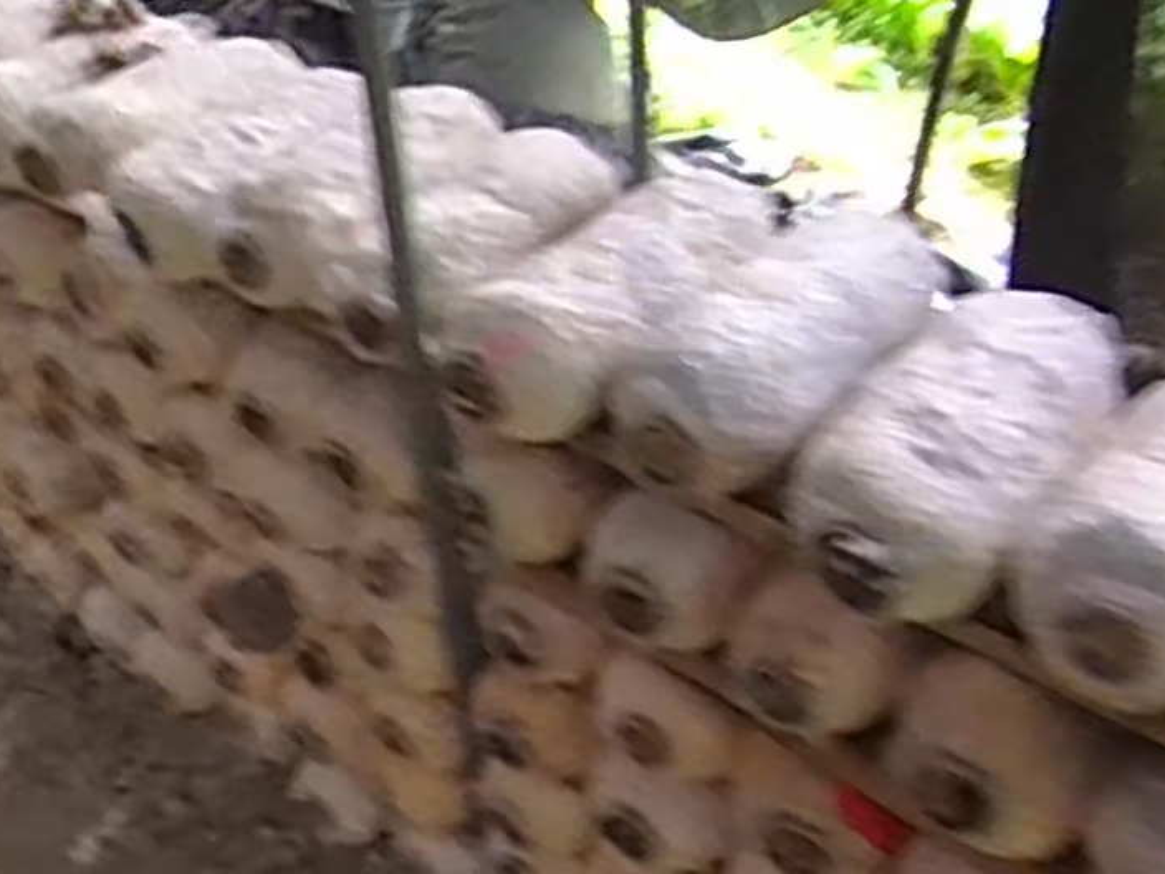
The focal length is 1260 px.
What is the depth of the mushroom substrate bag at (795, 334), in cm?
101.7
